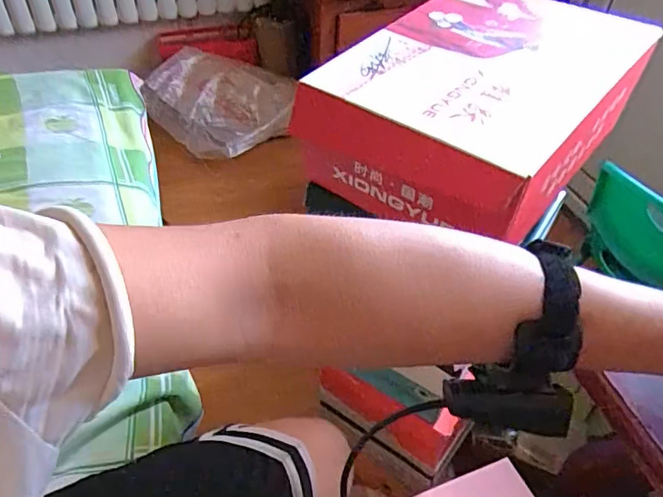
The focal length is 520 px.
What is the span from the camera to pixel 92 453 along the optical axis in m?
0.630

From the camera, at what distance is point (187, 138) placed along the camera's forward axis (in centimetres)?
169.7

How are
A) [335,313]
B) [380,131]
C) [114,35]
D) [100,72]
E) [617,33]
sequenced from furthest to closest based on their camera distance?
[114,35], [100,72], [617,33], [380,131], [335,313]

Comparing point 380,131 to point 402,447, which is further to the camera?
point 402,447

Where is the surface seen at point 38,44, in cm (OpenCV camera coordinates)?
(-93.7, -65.3, 160.8)

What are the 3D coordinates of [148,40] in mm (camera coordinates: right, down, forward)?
(-602, -686, 1685)

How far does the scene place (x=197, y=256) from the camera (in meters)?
0.251

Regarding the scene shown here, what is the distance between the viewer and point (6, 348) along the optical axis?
0.641 ft

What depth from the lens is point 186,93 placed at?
5.531ft

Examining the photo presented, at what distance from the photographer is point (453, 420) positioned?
748 mm

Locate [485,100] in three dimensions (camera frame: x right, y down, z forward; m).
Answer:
(0.137, -0.133, 0.483)

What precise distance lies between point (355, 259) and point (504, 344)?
9.7 centimetres

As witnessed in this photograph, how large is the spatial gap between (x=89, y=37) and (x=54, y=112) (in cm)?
72.8

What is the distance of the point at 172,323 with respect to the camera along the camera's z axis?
24.6cm

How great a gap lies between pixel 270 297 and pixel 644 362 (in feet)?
0.697

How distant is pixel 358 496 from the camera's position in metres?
0.952

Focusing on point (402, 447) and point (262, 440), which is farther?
point (402, 447)

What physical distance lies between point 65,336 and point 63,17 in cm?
171.7

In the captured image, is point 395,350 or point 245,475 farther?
point 245,475

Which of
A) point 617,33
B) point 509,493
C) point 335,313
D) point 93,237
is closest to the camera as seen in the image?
point 93,237

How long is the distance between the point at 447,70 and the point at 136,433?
574mm

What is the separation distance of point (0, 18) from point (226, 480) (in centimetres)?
171.3

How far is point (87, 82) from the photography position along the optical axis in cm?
113.0
